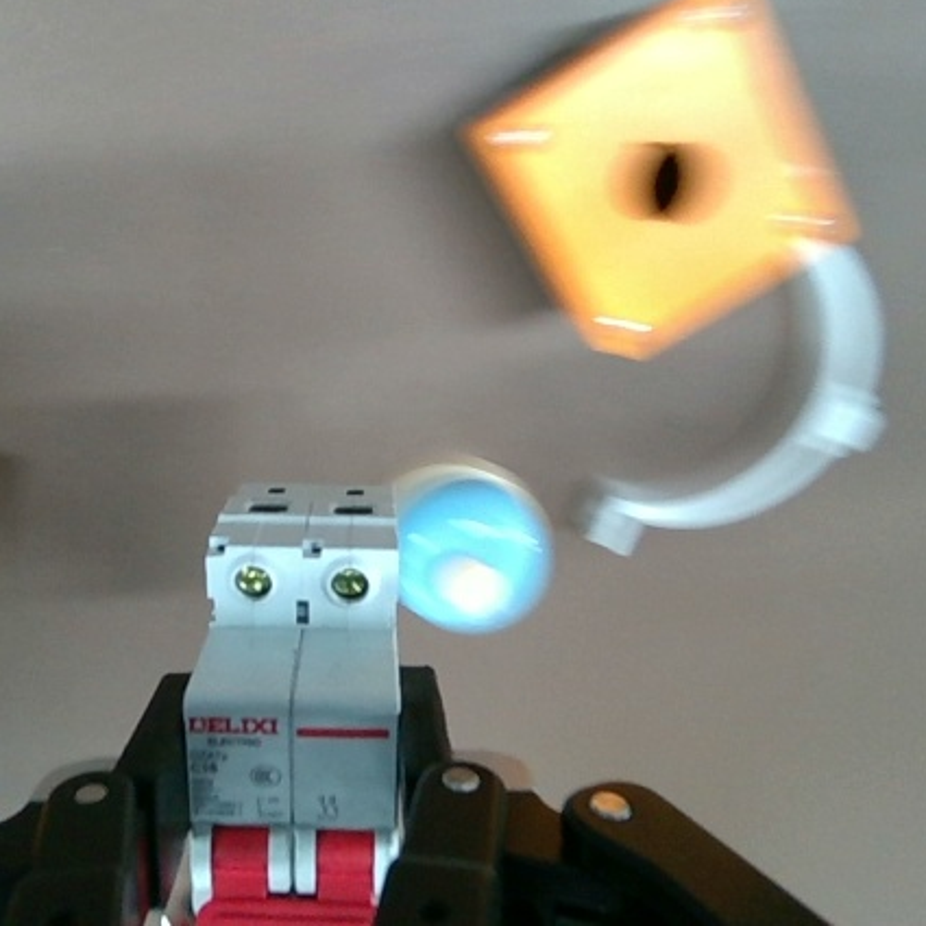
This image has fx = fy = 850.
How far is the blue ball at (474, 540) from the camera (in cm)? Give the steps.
True size ≈ 6.2 cm
Opposite edges: (469, 463), (480, 633)
Apparent size = √((480 − 469)² + (633 − 463)²) = 170 px
Distance = focal length × true size ÷ apparent size = 850 × 6.2 ÷ 170 = 31.0 cm
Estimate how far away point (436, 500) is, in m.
0.308
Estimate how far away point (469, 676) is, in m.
0.361
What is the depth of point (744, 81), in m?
0.222
